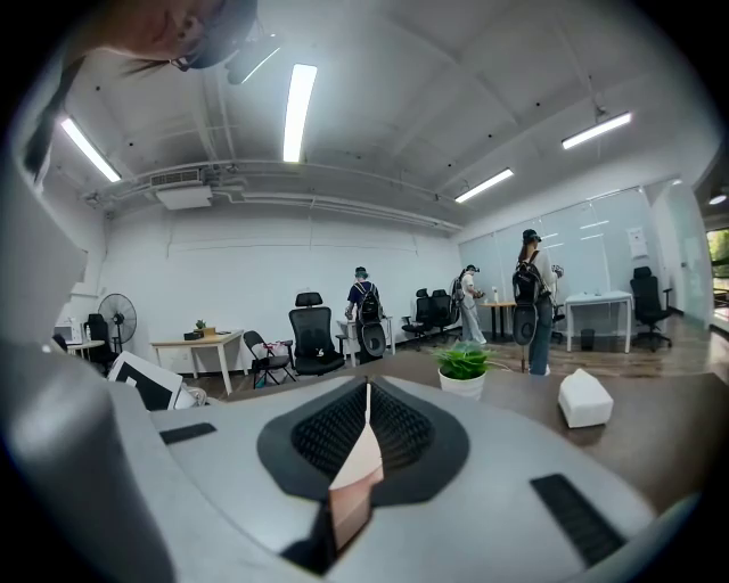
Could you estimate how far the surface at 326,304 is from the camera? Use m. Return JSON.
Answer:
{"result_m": 3.02}
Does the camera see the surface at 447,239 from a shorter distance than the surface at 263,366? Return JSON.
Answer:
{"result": false}
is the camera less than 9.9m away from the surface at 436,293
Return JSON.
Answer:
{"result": true}
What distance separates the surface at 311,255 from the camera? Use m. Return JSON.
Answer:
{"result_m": 3.00}
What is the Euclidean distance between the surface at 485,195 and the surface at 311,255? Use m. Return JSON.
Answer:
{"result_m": 4.31}
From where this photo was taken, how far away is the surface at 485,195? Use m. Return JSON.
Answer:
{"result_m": 3.42}
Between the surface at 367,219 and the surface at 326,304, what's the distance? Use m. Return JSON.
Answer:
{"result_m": 2.03}
